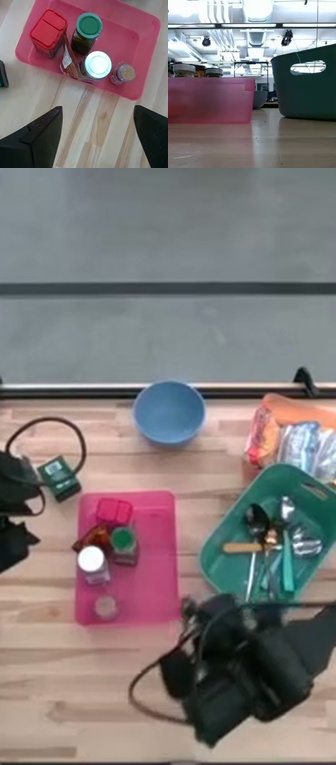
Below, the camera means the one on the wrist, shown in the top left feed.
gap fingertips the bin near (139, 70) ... 0.262 meters.
